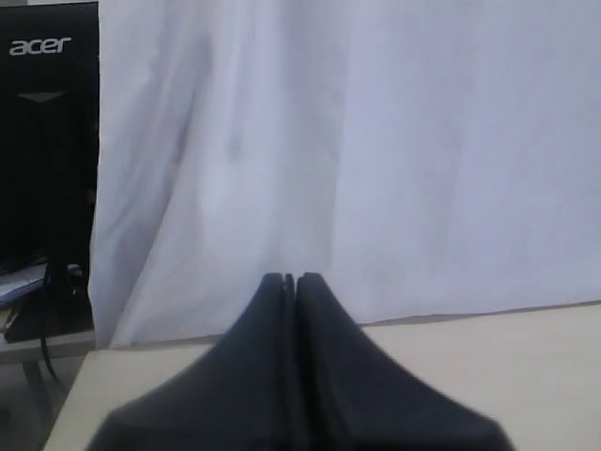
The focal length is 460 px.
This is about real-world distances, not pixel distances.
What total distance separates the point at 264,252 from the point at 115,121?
278mm

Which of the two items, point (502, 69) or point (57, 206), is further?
point (57, 206)

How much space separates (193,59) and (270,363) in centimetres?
59.8

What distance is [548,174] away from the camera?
2.361ft

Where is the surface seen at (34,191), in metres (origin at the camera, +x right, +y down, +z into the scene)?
(-0.434, -0.022, 0.766)

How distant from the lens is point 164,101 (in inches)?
24.76

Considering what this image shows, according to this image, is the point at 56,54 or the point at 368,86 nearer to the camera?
the point at 368,86

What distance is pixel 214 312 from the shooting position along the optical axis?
2.382 ft

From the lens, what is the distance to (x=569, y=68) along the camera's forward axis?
67.2cm

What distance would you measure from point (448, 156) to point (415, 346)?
0.287 metres

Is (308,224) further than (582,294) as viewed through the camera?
No

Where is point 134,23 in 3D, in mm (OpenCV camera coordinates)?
(-210, -231, 597)

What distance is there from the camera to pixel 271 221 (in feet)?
2.269

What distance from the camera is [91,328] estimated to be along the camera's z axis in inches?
31.21

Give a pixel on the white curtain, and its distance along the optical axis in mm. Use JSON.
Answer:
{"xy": [376, 140], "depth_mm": 675}

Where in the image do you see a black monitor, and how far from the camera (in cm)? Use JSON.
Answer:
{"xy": [46, 140], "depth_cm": 72.8}

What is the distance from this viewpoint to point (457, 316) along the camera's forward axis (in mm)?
768

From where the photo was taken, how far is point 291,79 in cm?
64.1

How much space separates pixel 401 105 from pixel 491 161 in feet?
0.553
